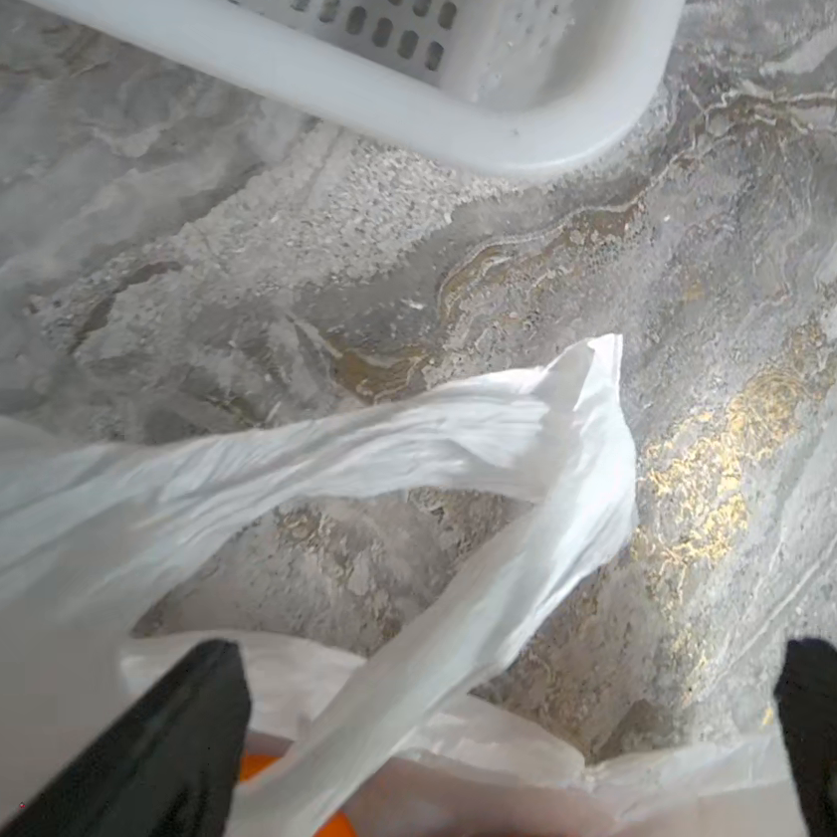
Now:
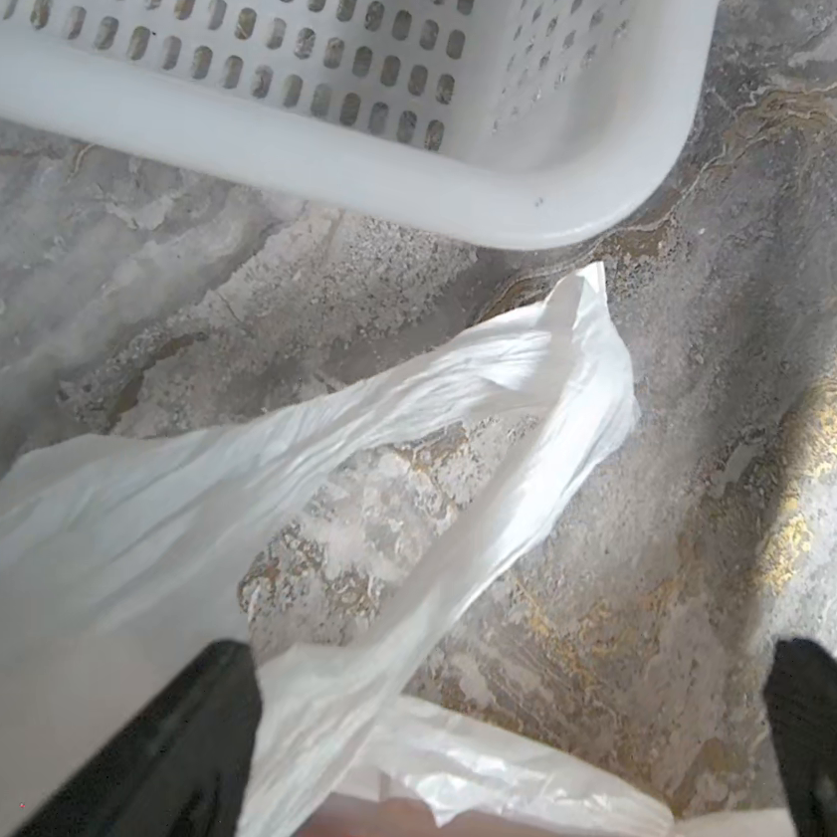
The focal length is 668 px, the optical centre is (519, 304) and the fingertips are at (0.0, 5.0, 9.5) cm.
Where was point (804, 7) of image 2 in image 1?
[778, 21]
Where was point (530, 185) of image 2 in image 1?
[508, 120]
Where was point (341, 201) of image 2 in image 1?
[330, 119]
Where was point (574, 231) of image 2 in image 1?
[546, 165]
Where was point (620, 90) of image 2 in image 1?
[596, 51]
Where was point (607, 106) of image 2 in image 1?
[584, 65]
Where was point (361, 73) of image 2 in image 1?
[354, 31]
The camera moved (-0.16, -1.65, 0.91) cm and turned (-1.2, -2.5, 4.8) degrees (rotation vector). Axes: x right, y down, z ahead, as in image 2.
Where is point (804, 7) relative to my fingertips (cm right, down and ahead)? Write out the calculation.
Match in image 1: (778, 21)
Lens distortion: small
Without the rotation = (778, 21) rotated by (1.2, 2.5, -4.8) degrees = (789, -23)
Parallax in y = -23 - 7 = -30 px
Pixels from centre = -23 - 304 = -327 px
Depth = (focal length × move down - pixels from centre × move ahead) / parallax = (668 × (-1.65) - (-327) × 0.91) / (-30) = (-1102.2 - (-297.57)) / (-30) = -804.63 / (-30) = 26.8 cm
Right of the camera ≈ 11.4 cm
Down from the camera ≈ -11.1 cm
From the fingertips = (right, down, depth) - fingertips = (11.4, -11.1, 26.8) - (0.0, 5.0, 9.5) = (11.4, -16.1, 17.3) cm
Between the fingers? no
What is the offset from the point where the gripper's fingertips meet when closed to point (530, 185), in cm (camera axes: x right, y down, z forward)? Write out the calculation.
Match in image 1: (508, 120)
Lens distortion: small
Without the rotation = (508, 120) rotated by (1.2, 2.5, -4.8) degrees = (521, 105)
Parallax in y = 105 - 185 = -80 px
Pixels from centre = 105 - 304 = -199 px
Depth = (focal length × move down - pixels from centre × move ahead) / parallax = (668 × (-1.65) - (-199) × 0.91) / (-80) = (-1102.2 - (-181.09)) / (-80) = -921.11 / (-80) = 11.5 cm
Right of the camera = (x - centre x) × depth / focal length = (530 - 519) × 11.5 / 668 = 0.2 cm
Down from the camera = (y - centre y) × depth / focal length = (185 - 304) × 11.5 / 668 = -2.0 cm
From the fingertips = (right, down, depth) - fingertips = (0.2, -2.0, 11.5) - (0.0, 5.0, 9.5) = (0.2, -7.0, 2.0) cm
Between the fingers? no
